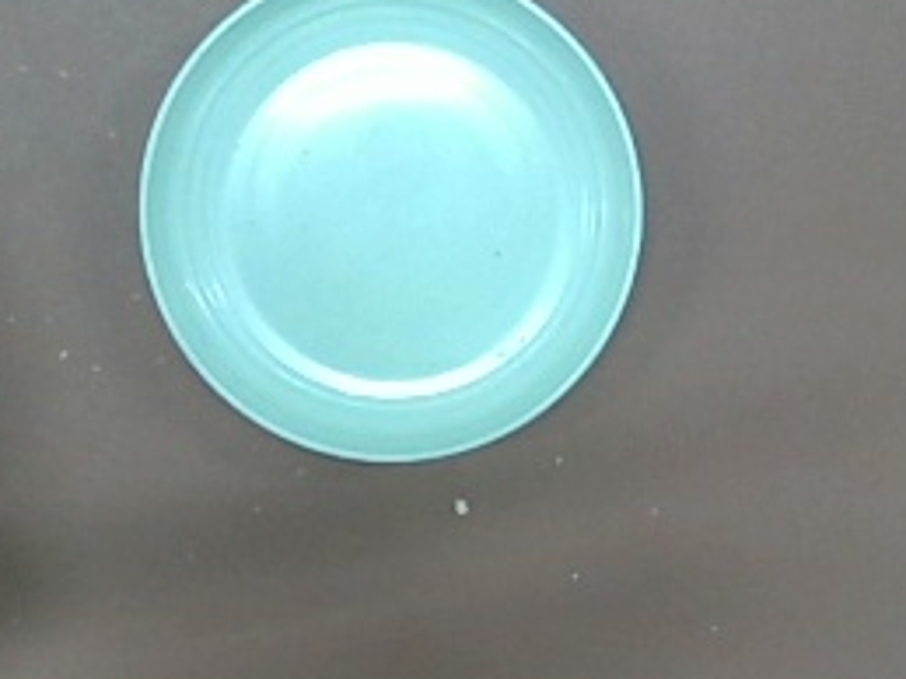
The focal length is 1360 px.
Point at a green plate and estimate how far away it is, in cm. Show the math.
Location: (386, 208)
Endpoints: (141, 211), (645, 211)
Size in pixels = 645 − 141 = 504 px
True size ≈ 20.0 cm
Depth = focal length × true size ÷ size in pixels = 1360 × 20.0 ÷ 504 = 54.0 cm
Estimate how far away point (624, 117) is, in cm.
53.5
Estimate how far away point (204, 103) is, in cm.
53.5
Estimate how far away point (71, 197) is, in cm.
55.4
